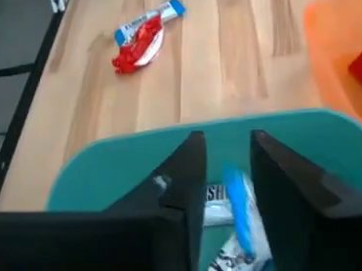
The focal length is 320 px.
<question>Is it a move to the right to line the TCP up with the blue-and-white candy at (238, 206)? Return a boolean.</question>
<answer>true</answer>
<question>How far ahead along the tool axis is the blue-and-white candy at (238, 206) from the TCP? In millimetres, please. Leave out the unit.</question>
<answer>81</answer>
